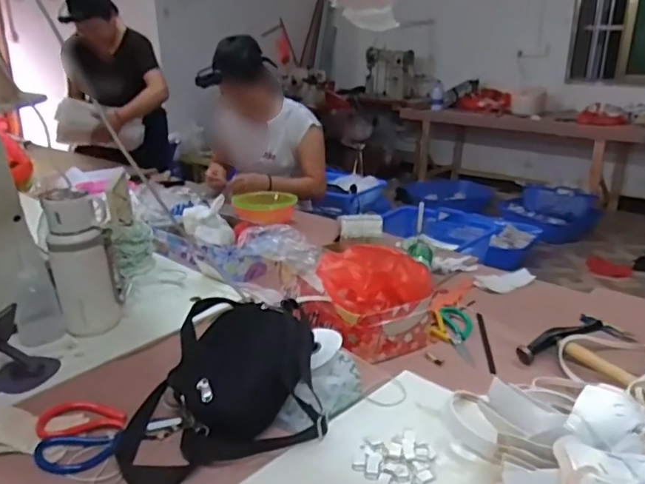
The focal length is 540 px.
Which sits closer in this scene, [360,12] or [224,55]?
[360,12]

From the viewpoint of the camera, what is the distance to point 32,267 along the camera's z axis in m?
0.83

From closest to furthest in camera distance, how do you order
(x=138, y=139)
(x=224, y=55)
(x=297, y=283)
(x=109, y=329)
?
1. (x=109, y=329)
2. (x=297, y=283)
3. (x=224, y=55)
4. (x=138, y=139)

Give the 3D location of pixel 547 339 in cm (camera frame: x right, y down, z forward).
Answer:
(39.3, 17.0, 94.4)

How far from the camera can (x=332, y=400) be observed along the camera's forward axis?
694 mm

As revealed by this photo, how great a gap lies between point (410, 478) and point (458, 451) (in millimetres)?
70

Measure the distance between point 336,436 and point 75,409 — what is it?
34.4cm

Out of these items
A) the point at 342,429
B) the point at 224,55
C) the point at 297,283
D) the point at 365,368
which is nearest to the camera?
the point at 342,429

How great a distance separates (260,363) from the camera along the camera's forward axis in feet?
2.35

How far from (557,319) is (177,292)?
2.382 feet

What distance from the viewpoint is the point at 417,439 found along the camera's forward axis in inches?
24.83

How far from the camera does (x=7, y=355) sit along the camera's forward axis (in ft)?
2.54

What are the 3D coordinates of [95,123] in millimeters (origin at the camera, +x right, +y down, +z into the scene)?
(-918, -481, 2216)

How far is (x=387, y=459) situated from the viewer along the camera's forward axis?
23.71 inches

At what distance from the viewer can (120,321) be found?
90.3 centimetres

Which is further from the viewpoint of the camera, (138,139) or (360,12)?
(138,139)

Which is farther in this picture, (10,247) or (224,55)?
(224,55)

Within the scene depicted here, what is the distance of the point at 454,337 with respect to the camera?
3.308ft

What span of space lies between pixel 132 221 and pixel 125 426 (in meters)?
0.45

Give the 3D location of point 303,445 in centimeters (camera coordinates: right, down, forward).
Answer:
(-2.2, 23.5, 63.0)

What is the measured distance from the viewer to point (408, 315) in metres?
0.94

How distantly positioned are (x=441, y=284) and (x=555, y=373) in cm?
35.8

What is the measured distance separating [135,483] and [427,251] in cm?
82.0
